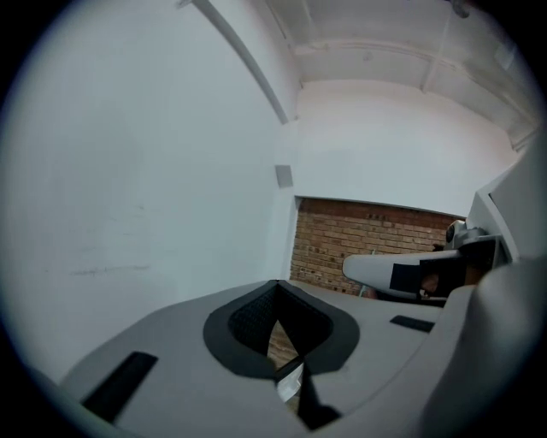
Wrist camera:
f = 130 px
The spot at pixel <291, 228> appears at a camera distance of 48.9 inches.
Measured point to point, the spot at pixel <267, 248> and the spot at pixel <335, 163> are 39.6 inches apart.
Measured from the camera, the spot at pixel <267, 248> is 45.6 inches away.
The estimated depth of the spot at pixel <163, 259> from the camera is 14.8 inches.
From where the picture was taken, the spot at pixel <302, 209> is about 52.8 inches away.
